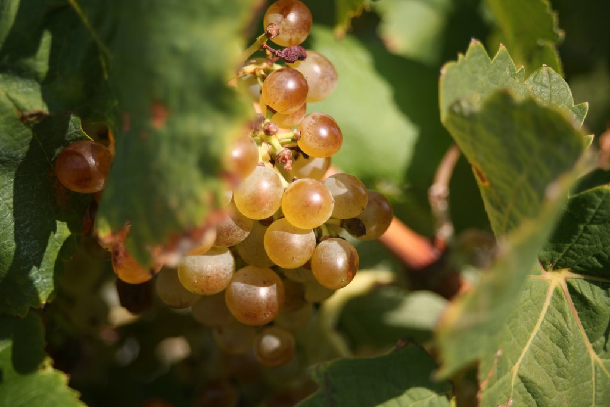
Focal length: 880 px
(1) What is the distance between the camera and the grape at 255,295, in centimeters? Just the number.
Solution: 23.4
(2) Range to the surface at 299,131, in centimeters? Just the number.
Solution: 22.7
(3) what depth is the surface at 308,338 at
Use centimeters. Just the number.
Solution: 31.7
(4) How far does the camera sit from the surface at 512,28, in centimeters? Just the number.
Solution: 31.3
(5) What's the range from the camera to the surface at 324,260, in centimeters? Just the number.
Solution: 22.6
